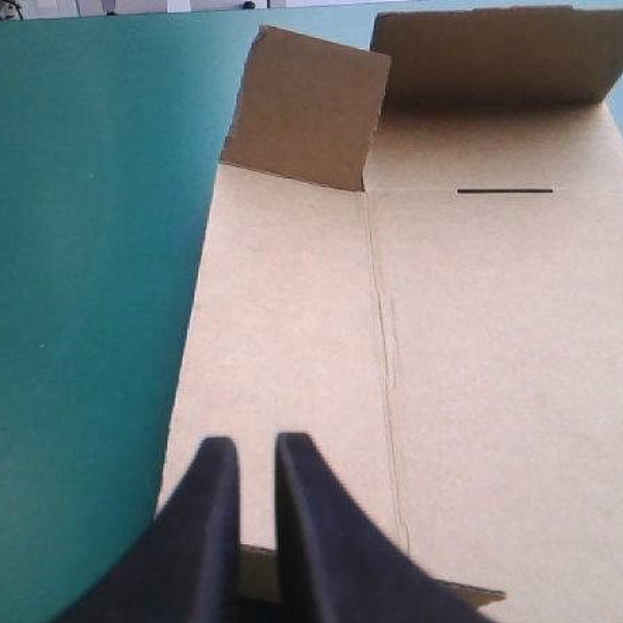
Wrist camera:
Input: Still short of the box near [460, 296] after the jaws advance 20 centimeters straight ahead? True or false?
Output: true
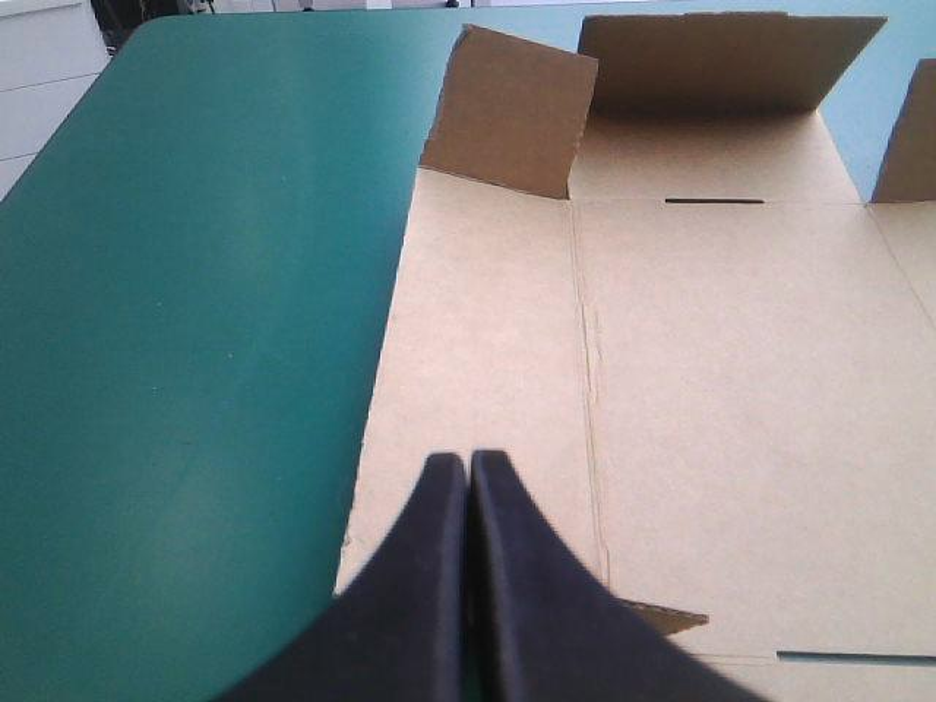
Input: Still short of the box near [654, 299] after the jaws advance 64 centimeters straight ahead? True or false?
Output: false
